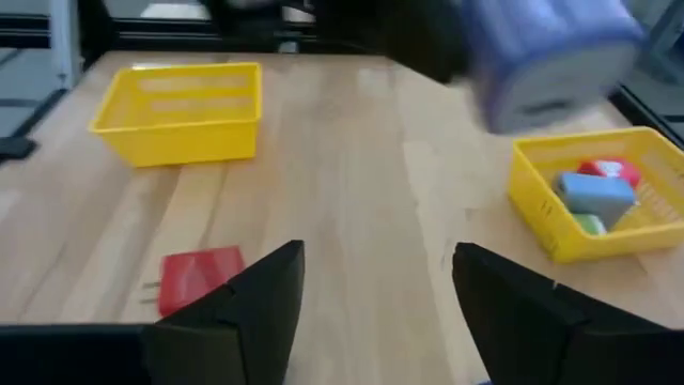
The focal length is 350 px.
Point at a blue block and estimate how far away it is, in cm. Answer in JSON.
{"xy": [596, 196], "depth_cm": 28.5}
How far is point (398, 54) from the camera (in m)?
0.108
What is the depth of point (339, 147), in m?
0.384
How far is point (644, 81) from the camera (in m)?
2.172
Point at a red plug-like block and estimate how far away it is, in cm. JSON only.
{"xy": [611, 167], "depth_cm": 32.4}
